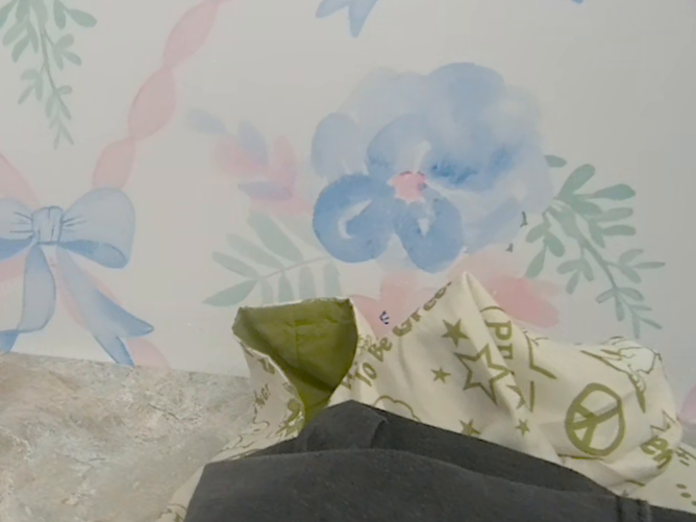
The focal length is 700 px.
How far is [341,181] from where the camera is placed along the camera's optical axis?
0.539 metres

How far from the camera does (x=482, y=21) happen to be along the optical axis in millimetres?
520

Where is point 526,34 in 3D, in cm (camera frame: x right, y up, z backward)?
(10.2, 13.3, -52.5)

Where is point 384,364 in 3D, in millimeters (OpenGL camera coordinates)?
(15, -48, -370)

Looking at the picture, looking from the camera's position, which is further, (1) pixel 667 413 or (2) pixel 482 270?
(2) pixel 482 270

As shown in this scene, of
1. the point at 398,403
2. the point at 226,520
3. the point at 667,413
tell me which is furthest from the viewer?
the point at 667,413

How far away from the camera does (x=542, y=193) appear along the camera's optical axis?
0.555 m

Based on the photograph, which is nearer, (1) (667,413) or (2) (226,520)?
(2) (226,520)

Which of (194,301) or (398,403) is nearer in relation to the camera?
(398,403)

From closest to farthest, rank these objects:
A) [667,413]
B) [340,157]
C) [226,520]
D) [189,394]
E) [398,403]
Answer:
[226,520] < [398,403] < [667,413] < [189,394] < [340,157]

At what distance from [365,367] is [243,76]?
234 millimetres

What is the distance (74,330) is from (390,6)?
1.061 ft

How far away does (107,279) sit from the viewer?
542 millimetres

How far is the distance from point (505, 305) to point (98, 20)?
13.84 inches

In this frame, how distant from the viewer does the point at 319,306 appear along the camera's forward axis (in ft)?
1.392

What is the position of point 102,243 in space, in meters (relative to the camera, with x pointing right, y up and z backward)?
(-0.190, 0.014, -0.533)

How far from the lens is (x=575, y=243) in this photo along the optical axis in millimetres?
568

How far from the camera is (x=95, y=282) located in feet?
1.776

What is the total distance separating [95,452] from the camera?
0.418 metres

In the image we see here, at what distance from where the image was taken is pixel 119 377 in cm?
51.1

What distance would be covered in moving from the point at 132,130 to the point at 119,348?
0.169 m

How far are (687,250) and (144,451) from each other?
38.2 centimetres

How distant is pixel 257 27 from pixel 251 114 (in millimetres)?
55
